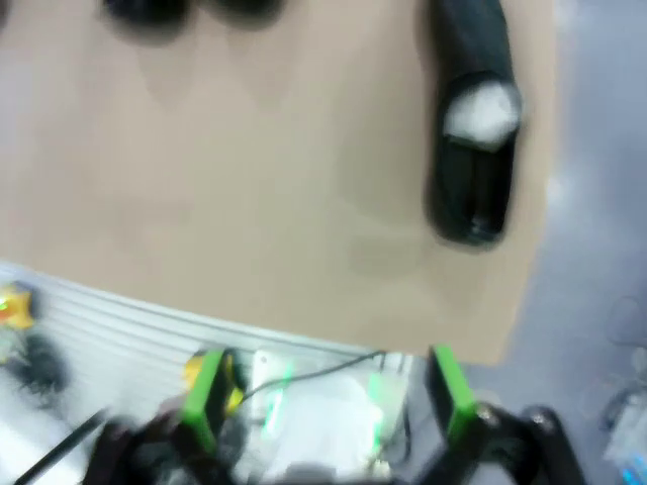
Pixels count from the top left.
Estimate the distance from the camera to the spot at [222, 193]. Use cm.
35.6

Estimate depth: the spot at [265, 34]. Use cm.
30.7

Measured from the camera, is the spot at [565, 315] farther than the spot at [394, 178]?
yes

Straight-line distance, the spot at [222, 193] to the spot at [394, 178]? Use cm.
16.8

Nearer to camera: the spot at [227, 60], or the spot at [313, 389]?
spot at [227, 60]

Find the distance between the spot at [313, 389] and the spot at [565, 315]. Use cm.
122.3

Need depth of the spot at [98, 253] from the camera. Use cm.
39.4

